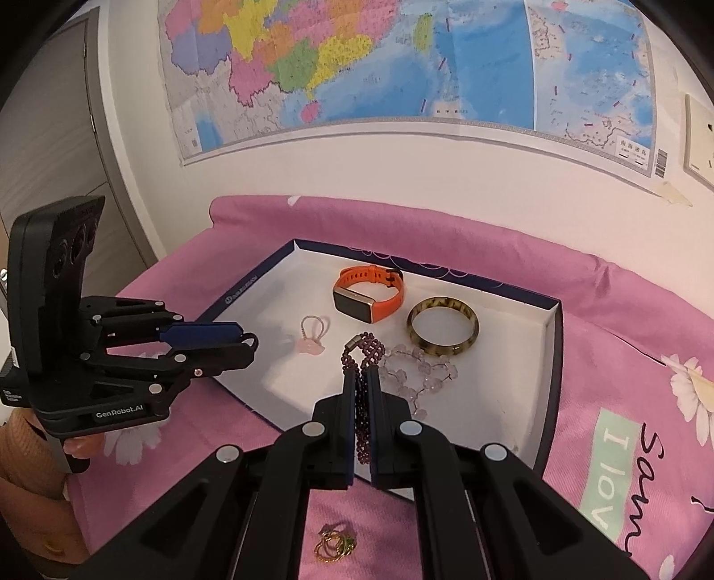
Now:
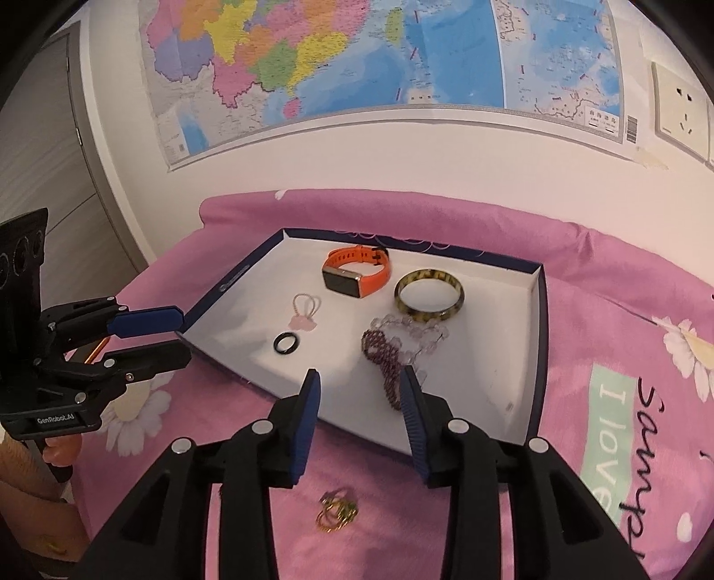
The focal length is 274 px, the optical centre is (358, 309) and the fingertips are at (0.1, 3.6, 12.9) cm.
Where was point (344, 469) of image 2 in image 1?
[344, 504]
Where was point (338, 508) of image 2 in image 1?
[337, 541]
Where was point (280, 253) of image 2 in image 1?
[289, 266]
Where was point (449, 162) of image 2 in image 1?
[472, 182]
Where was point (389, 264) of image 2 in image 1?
[403, 288]
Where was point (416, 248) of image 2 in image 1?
[432, 273]
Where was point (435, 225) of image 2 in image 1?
[454, 249]
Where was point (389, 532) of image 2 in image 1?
[386, 566]
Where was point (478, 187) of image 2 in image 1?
[500, 211]
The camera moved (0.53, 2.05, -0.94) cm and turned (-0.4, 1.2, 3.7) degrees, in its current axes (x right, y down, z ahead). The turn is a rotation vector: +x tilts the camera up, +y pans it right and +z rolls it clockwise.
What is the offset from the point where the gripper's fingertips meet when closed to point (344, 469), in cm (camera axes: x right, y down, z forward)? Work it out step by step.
In image 1: (344, 504)
Lens distortion: too large to triangulate
Depth by eye ≈ 14.7 cm
Right of the camera ≈ -0.9 cm
Down from the camera ≈ 9.8 cm
From the fingertips = (right, down, depth) - fingertips = (-0.9, 9.8, 14.7) - (0.1, 3.6, 12.9) = (-1.0, 6.2, 1.8) cm
Would the fingertips close on that exact spot? no
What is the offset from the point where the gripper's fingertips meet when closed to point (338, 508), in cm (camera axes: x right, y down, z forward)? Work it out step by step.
In image 1: (337, 541)
Lens distortion: too large to triangulate
Depth by eye ≈ 12.8 cm
Right of the camera ≈ -1.2 cm
Down from the camera ≈ 11.6 cm
From the fingertips = (right, down, depth) - fingertips = (-1.2, 11.6, 12.8) - (0.1, 3.6, 12.9) = (-1.3, 8.0, -0.1) cm
Would the fingertips close on that exact spot? no
